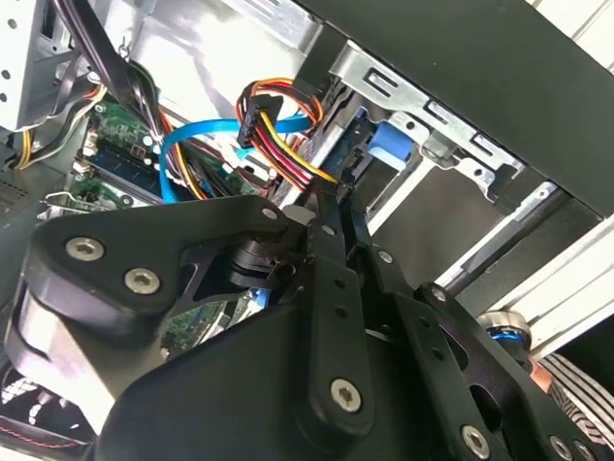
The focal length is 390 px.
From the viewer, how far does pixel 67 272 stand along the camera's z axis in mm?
64

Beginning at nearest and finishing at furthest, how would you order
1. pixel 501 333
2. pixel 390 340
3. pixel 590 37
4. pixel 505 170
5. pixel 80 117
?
pixel 390 340, pixel 505 170, pixel 590 37, pixel 80 117, pixel 501 333

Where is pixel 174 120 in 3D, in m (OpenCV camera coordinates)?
(-0.111, -0.092, 0.320)

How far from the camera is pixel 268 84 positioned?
16.2 centimetres

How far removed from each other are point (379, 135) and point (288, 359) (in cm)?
10.6

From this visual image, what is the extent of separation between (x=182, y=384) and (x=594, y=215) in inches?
6.28

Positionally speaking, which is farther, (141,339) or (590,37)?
(590,37)

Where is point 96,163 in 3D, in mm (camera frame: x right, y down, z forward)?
(-162, -52, 294)

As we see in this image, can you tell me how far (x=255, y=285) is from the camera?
0.356 feet

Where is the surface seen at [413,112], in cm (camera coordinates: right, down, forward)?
(3.8, -4.2, 13.6)

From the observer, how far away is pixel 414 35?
0.386ft

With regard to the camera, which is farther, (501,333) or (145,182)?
(501,333)

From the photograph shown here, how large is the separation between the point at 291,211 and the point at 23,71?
11.7 cm

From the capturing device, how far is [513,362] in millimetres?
100

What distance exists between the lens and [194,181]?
0.276 metres

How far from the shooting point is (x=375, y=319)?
0.349 ft

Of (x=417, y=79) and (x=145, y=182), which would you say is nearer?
(x=417, y=79)

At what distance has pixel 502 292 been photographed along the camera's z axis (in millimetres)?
173

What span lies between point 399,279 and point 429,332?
0.029m

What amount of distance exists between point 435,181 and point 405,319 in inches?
7.91

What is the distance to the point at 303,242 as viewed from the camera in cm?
11.6

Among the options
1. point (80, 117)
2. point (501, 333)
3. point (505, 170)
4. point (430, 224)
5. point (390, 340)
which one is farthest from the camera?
point (501, 333)

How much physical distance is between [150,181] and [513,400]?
0.968 feet
